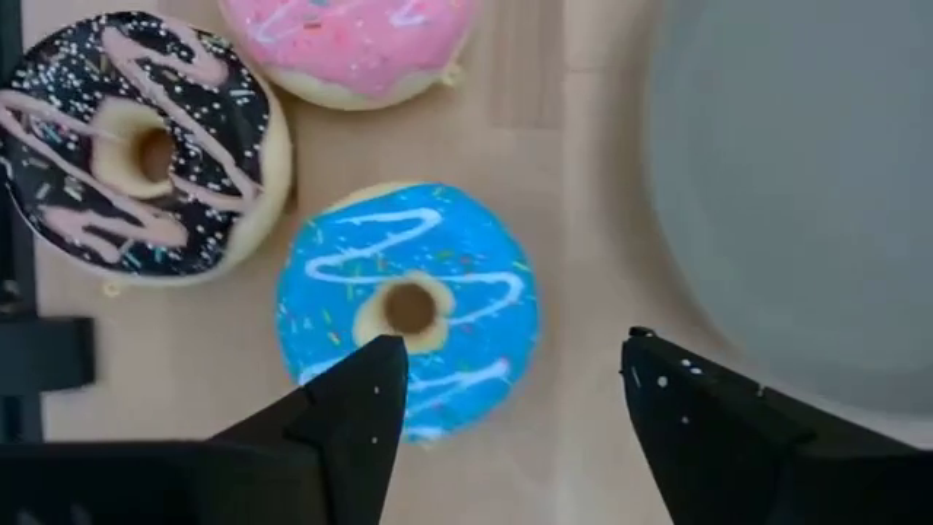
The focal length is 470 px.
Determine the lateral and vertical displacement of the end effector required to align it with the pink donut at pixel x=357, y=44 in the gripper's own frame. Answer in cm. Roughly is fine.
left: 4 centimetres; up: 7 centimetres
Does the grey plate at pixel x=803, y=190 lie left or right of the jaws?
right
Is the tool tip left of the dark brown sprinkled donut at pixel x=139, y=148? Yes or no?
no
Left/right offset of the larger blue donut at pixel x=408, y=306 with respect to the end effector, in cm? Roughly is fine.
left: 3 centimetres
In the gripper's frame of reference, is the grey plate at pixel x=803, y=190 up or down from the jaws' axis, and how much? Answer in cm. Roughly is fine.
up: 2 centimetres
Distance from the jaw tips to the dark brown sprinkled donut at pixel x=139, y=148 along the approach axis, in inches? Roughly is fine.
2 inches
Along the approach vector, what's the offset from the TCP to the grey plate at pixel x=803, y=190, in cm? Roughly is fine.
7 centimetres
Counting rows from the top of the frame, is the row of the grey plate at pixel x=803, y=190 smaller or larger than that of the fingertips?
smaller
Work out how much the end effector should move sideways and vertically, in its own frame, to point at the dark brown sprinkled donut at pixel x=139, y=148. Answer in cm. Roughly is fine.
left: 11 centimetres; up: 4 centimetres
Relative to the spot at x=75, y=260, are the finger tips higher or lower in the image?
lower
